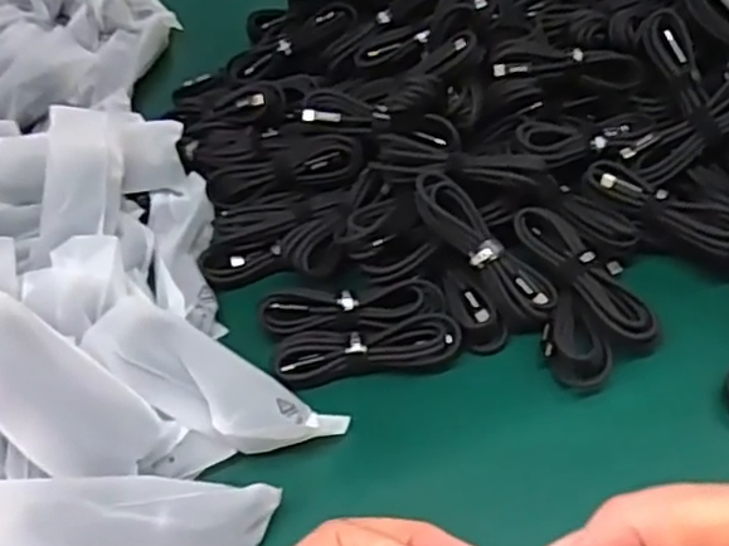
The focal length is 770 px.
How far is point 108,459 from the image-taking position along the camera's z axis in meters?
0.41

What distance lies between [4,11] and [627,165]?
1.787ft

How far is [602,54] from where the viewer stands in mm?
546

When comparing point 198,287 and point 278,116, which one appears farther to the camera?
point 278,116

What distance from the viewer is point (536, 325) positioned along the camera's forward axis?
45.9 cm

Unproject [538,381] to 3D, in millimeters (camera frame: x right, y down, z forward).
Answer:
(107, 67, 472)

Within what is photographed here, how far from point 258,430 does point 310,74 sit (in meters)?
0.31

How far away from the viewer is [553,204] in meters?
0.50

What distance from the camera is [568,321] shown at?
450mm

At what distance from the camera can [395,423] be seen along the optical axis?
471 millimetres

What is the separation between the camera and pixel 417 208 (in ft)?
1.59

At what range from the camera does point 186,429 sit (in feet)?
1.44

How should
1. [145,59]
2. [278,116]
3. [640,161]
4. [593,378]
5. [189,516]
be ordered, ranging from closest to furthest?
[189,516] < [593,378] < [640,161] < [278,116] < [145,59]

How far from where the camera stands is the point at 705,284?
0.48 metres

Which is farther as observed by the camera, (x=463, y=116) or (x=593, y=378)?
(x=463, y=116)

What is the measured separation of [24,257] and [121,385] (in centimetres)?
13.7

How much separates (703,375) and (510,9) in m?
0.31

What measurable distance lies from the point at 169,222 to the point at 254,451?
20.0cm

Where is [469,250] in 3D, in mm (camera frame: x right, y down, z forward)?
(64, -14, 473)

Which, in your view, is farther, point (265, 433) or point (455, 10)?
point (455, 10)

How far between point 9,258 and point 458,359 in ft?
0.92

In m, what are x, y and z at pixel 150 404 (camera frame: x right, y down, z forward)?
(-0.119, 0.073, 0.439)

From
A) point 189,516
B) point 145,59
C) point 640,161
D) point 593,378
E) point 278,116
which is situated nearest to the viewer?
point 189,516
